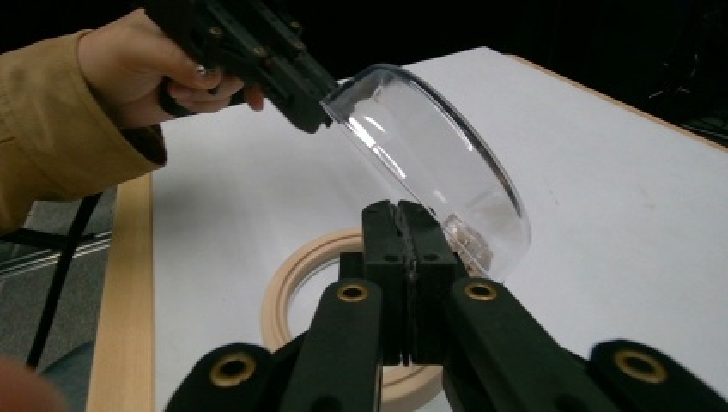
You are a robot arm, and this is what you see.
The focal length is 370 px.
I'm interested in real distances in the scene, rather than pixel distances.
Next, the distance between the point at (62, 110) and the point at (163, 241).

4.5 inches

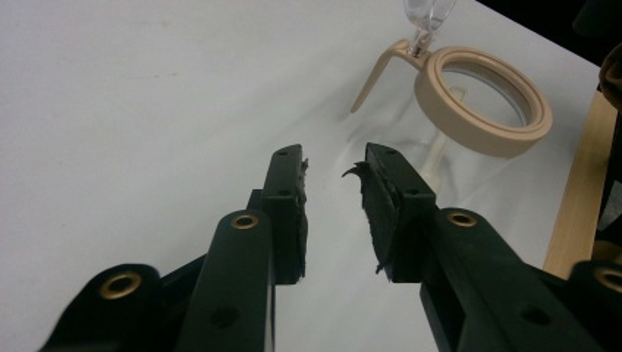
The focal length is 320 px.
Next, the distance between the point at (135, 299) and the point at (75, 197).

6.8 inches

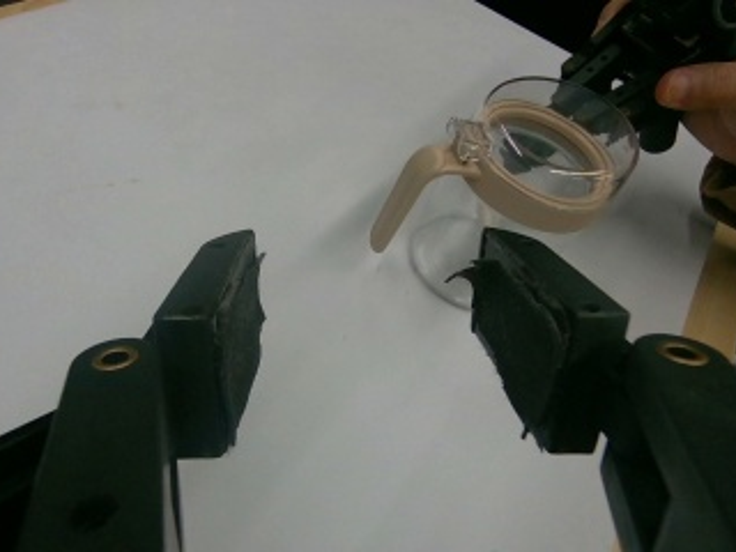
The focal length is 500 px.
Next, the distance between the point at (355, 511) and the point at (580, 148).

7.9 inches

